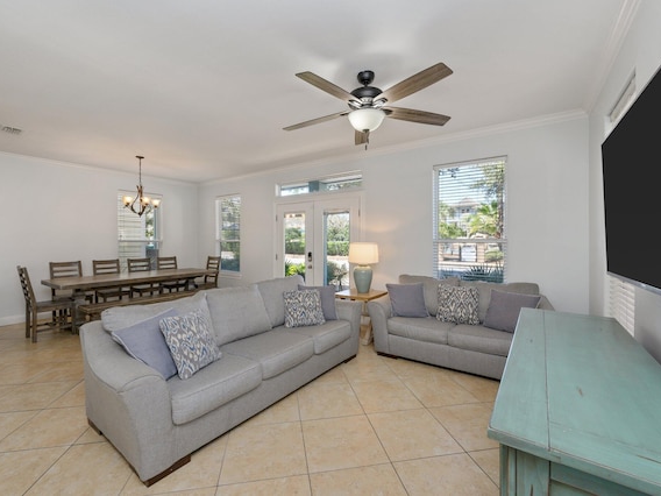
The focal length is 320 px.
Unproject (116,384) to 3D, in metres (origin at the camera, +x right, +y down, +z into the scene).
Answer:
(-1.13, 0.72, 1.68)

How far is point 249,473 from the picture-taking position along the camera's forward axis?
185 cm

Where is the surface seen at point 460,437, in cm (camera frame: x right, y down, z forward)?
(87, 127, 221)

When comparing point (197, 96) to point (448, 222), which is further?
point (448, 222)

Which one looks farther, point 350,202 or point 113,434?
point 350,202

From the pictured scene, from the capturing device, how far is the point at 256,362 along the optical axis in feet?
7.72

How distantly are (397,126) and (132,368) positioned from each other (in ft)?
11.6

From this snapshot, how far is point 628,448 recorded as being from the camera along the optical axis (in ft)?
2.63

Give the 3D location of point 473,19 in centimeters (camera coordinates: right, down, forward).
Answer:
(88, -142, 203)

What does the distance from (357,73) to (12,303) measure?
19.9ft

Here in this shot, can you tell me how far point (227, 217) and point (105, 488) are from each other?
568 cm

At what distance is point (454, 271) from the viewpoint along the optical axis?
430cm

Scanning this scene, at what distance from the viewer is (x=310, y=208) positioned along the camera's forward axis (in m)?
5.54

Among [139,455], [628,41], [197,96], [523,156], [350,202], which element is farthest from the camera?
[350,202]

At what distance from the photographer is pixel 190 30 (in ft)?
6.81

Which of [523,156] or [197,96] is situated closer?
[197,96]

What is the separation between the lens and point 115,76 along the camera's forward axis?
259cm

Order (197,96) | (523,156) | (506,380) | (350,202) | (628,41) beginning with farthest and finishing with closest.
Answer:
1. (350,202)
2. (523,156)
3. (197,96)
4. (628,41)
5. (506,380)

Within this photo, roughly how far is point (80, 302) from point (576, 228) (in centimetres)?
633

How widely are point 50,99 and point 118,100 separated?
0.62 metres

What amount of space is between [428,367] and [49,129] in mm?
5141

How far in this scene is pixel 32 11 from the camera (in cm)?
186

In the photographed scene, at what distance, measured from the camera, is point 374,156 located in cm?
484
